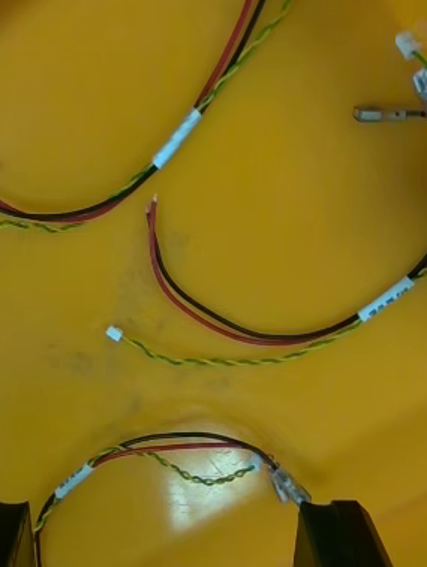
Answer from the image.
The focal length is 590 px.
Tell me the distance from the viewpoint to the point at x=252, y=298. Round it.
0.23 meters.
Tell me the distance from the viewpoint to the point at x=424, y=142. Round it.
0.21 meters.
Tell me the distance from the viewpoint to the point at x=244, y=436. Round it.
0.26 meters.
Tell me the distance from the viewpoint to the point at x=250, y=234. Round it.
0.22 meters.
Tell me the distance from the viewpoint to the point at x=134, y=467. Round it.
0.26 meters.
